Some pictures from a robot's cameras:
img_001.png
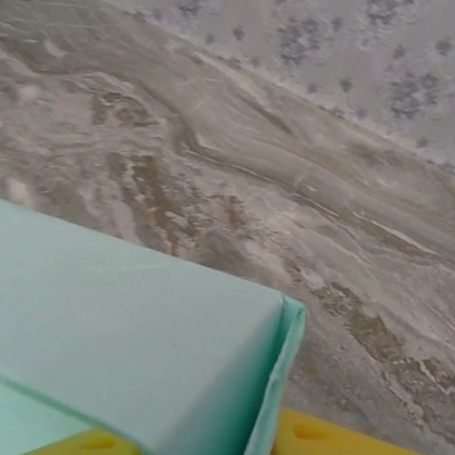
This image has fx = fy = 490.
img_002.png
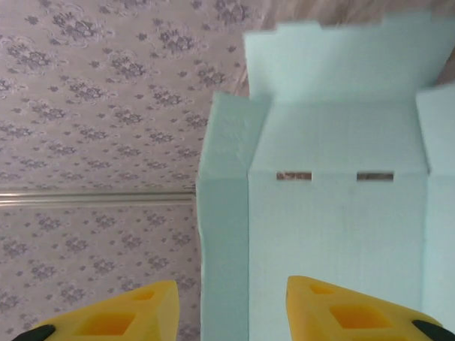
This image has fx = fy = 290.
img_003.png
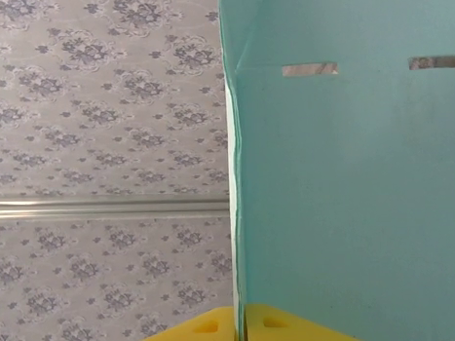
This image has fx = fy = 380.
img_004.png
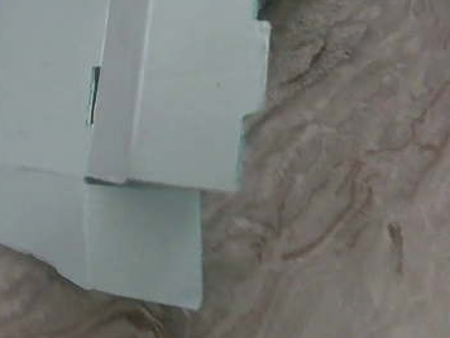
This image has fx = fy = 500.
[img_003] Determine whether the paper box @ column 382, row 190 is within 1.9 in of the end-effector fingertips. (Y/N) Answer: N
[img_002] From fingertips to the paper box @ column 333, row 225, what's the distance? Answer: Approx. 3.8 in
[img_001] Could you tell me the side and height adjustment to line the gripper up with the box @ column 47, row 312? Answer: 1.1 in to the left, 1.0 in up
